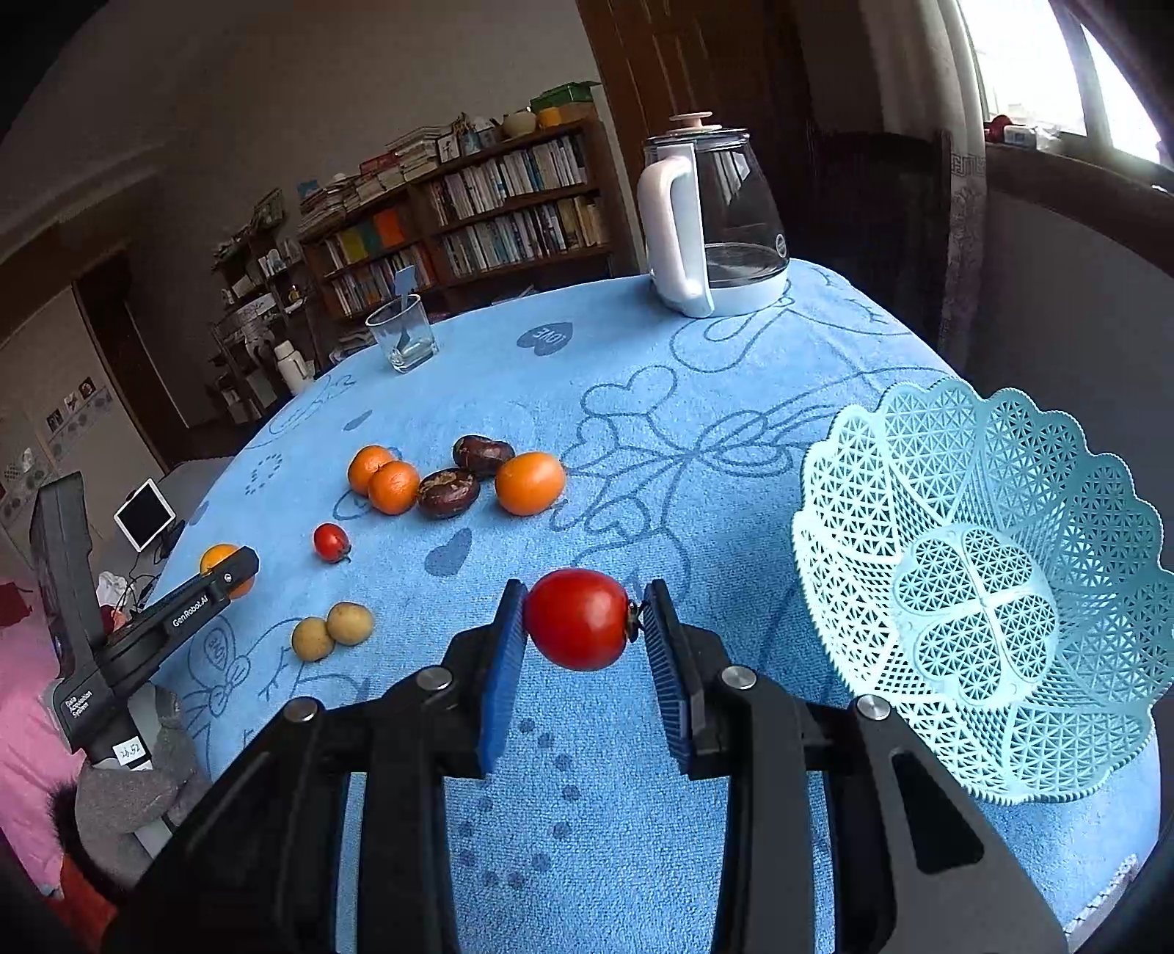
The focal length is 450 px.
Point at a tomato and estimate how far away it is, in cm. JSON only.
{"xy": [578, 618], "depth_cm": 11.0}
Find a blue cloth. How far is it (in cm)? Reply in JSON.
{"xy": [661, 456], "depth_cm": 27.7}
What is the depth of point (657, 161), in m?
0.342
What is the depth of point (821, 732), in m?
0.064
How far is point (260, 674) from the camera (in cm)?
21.8
